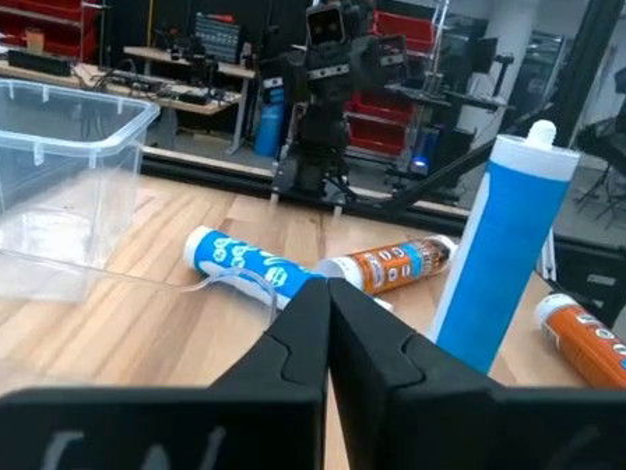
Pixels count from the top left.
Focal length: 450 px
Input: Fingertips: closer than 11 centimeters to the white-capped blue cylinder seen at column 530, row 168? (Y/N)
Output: N
